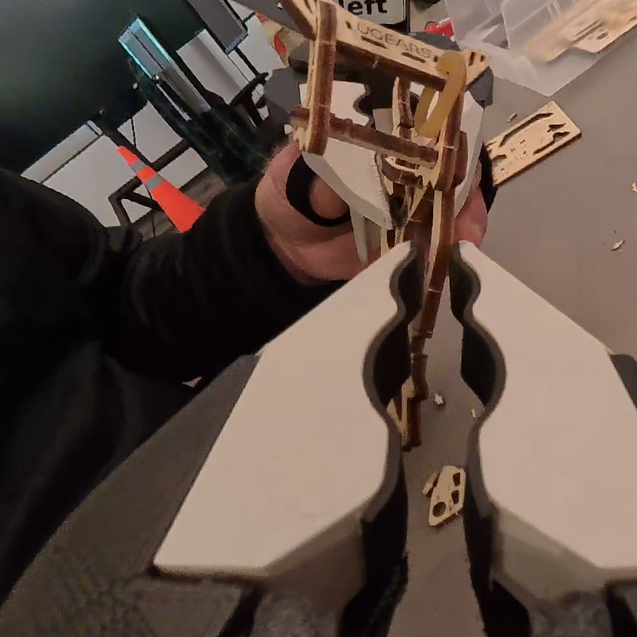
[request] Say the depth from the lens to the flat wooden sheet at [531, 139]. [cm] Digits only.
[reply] 48.2
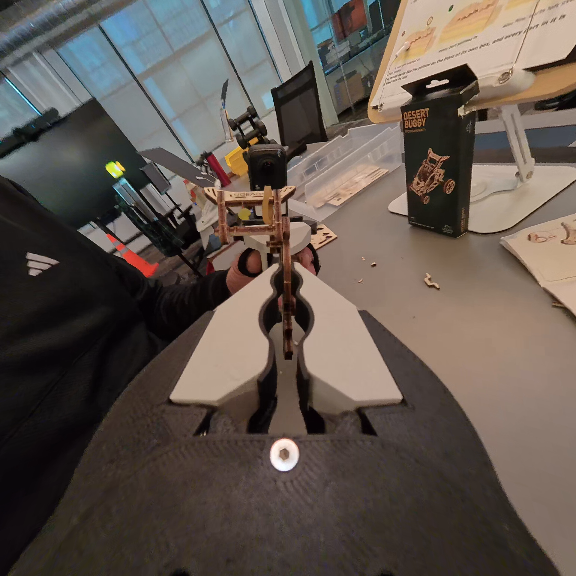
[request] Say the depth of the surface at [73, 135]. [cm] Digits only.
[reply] 279.1
